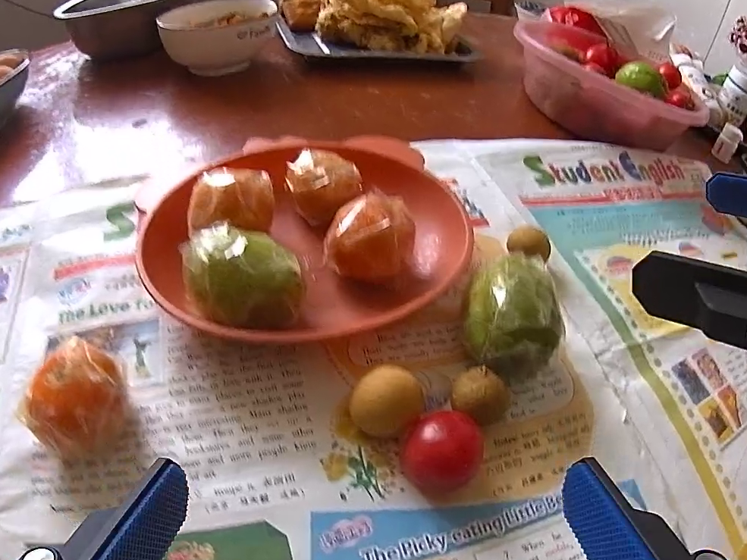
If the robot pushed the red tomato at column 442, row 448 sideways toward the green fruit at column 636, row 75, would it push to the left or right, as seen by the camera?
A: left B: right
B
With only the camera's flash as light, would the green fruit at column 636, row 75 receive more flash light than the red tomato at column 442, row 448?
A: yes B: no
B
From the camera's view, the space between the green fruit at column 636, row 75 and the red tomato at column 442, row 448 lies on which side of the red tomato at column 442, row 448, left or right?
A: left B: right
B
